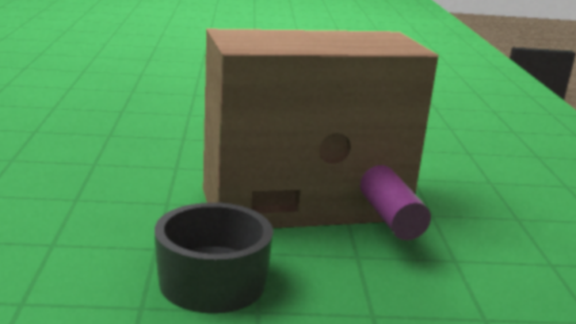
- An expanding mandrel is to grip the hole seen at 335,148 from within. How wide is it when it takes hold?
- 0.014 m.
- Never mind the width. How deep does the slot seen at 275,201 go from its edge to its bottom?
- 0.007 m.
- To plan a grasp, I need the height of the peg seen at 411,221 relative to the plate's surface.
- 0.038 m.
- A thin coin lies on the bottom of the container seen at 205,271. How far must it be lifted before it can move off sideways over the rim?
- 0.018 m.
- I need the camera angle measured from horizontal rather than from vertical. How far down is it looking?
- 23 degrees.
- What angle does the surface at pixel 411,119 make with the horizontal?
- 90 degrees.
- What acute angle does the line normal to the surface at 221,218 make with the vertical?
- 88 degrees.
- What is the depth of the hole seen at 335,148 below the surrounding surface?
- 0.005 m.
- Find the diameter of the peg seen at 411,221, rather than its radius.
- 0.017 m.
